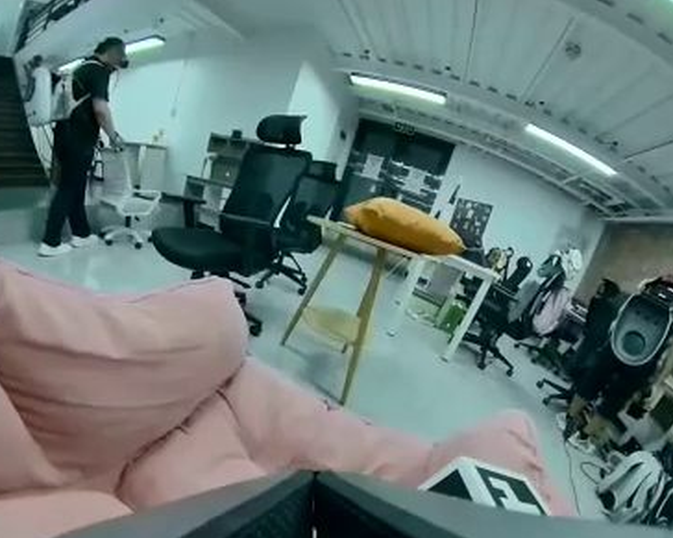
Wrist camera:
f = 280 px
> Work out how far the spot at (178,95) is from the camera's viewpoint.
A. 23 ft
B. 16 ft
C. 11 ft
C.
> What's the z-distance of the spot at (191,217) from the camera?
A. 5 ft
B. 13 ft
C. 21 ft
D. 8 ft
A.
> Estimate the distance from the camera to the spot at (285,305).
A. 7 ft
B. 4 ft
A.
